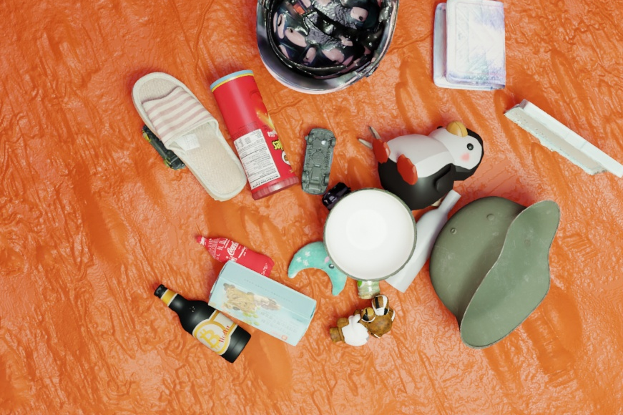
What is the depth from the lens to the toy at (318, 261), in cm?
116.0
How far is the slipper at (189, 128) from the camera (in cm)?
114.1
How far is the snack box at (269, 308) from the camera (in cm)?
112.7
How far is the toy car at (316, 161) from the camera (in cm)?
116.5
